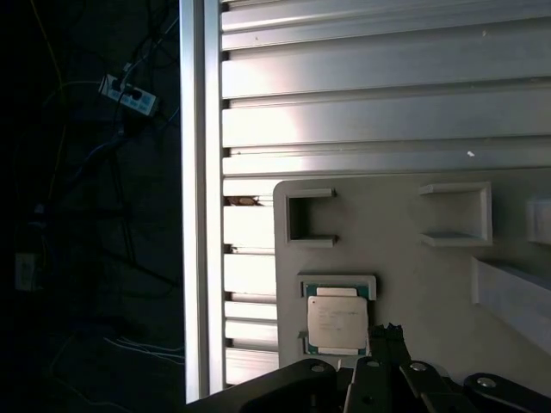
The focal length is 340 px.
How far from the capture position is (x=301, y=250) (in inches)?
10.25

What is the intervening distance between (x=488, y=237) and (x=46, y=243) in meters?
1.694

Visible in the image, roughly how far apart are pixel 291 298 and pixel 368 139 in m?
0.132

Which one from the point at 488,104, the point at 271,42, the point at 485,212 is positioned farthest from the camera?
the point at 271,42

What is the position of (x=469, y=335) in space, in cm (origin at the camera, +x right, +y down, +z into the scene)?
(13.7, 8.6, 23.6)

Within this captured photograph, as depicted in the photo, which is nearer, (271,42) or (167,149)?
(271,42)

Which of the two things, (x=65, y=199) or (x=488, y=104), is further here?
(x=65, y=199)

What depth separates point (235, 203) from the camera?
0.909 ft

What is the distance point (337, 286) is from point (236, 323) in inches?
3.53

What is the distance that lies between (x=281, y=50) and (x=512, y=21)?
0.160 meters

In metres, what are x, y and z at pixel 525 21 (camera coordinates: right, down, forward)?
(0.169, -0.129, 0.228)

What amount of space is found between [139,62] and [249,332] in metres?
1.376

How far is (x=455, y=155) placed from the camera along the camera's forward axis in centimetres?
24.1

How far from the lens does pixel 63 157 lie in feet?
4.712

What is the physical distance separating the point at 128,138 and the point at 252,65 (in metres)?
1.245

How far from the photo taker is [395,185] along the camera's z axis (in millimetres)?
245

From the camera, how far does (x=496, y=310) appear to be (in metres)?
0.204

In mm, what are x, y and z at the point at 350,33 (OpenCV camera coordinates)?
(57, -133, 252)

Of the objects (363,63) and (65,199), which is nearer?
(363,63)

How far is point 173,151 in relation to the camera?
1.322 m

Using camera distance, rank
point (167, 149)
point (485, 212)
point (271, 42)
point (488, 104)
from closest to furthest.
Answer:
point (485, 212)
point (488, 104)
point (271, 42)
point (167, 149)

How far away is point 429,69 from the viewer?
0.241 meters

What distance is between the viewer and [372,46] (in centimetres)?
24.9
